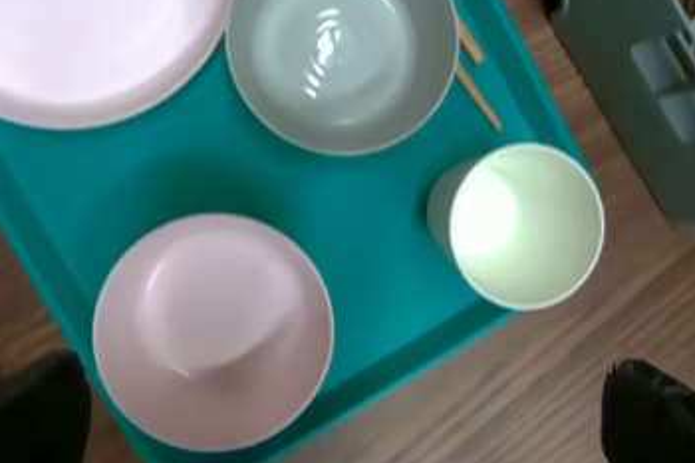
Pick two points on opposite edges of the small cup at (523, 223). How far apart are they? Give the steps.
Physical size ≈ 8.3 cm
Edge pixels: (460, 269), (589, 177)
Size in pixels = √((589 - 460)² + (269 - 177)²) = 158 px
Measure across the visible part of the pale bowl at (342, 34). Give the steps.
Physical size ≈ 12.1 cm
Edge pixels: (235, 2), (454, 75)
Size in pixels = √((454 - 235)² + (75 - 2)²) = 231 px
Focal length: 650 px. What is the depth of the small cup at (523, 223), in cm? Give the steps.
Distance from the camera = focal length · physical size / size in pixels = 650 · 8.3 / 158 = 34.1 cm
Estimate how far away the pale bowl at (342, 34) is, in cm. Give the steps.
Distance from the camera = focal length · physical size / size in pixels = 650 · 12.1 / 231 = 34.0 cm
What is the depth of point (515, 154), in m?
0.31
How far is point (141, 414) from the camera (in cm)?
32.9
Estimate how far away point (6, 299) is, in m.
0.36
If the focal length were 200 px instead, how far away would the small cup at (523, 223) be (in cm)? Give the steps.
Distance from the camera = focal length · physical size / size in pixels = 200 · 8.3 / 158 = 10.5 cm
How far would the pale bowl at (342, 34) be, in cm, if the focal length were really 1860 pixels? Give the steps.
Distance from the camera = focal length · physical size / size in pixels = 1860 · 12.1 / 231 = 97.4 cm
